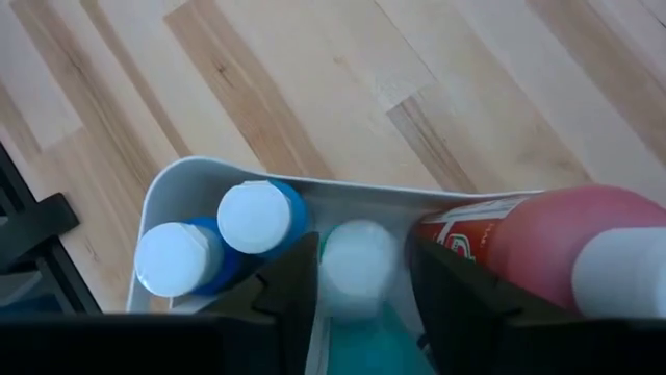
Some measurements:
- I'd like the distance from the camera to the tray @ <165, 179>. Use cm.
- 15.0 centimeters.
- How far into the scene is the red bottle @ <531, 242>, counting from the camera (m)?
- 0.086 meters.
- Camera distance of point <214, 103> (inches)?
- 9.4 inches.
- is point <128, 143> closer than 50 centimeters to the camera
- Yes.
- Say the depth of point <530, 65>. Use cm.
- 23.8 centimeters.
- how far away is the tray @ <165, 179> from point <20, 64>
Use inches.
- 7.8 inches.
